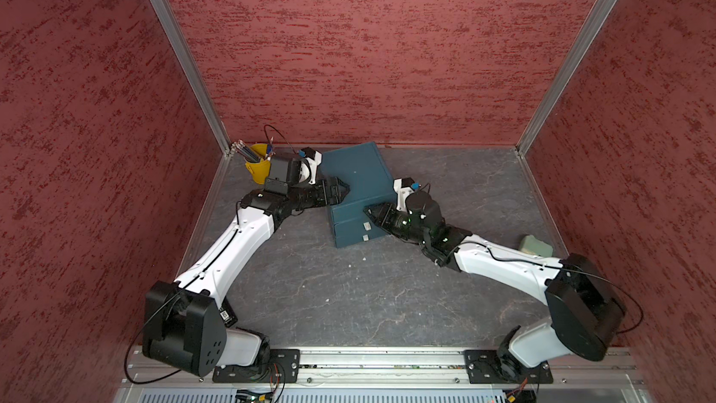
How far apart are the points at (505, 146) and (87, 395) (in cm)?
141.1
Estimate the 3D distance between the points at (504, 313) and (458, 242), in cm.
38.0
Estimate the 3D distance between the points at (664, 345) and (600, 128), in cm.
54.2
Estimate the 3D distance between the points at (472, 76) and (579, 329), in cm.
80.5
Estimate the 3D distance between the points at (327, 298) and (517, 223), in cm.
65.7
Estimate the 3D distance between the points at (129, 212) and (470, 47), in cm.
103.2
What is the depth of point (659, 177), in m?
0.698
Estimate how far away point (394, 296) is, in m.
0.867
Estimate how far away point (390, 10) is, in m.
0.862
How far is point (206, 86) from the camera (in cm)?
105.8
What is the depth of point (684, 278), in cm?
64.7
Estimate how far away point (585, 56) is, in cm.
93.5
